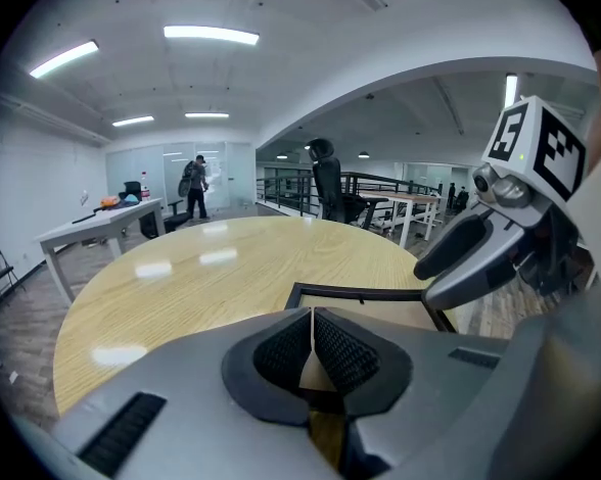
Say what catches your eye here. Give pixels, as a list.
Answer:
- person (195,180)

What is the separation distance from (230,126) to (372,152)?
224.16 inches

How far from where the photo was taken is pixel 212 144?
454.4cm

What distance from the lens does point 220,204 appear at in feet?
17.526

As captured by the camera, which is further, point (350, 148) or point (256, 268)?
point (350, 148)

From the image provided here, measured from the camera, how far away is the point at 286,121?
9.965 feet

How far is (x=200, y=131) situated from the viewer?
4.170m

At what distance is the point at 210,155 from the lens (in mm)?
4640

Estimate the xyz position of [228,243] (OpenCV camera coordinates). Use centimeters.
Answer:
(-15.4, 0.9, 31.6)

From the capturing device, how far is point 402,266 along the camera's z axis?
224 mm

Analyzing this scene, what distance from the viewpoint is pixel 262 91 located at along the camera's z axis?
11.291 feet

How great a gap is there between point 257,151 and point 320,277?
6.341 m

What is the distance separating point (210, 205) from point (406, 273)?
6.180m

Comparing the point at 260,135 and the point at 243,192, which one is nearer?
the point at 260,135

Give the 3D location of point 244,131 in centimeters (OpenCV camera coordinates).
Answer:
(-215.2, -404.3, 487.5)

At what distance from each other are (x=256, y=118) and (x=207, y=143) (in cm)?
201.1

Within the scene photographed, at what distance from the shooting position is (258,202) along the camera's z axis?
5.899 meters

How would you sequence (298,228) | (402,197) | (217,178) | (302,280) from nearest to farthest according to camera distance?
(302,280), (298,228), (402,197), (217,178)
